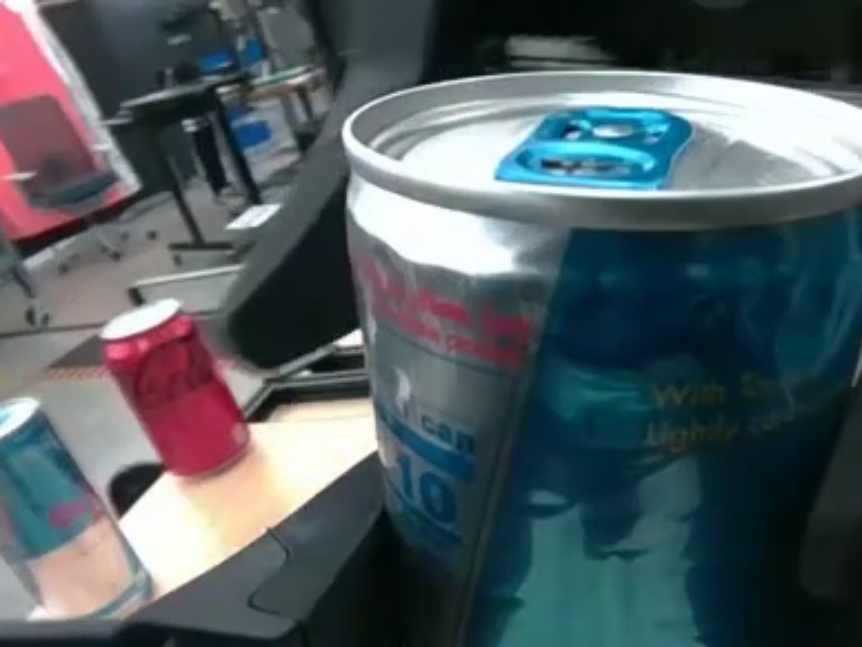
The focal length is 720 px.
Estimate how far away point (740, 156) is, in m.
0.07
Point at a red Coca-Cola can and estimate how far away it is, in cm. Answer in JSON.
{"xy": [163, 367], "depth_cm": 49.2}
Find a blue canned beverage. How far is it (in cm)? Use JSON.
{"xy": [616, 223], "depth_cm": 5.3}
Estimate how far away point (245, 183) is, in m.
4.57
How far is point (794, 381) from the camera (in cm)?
6.2
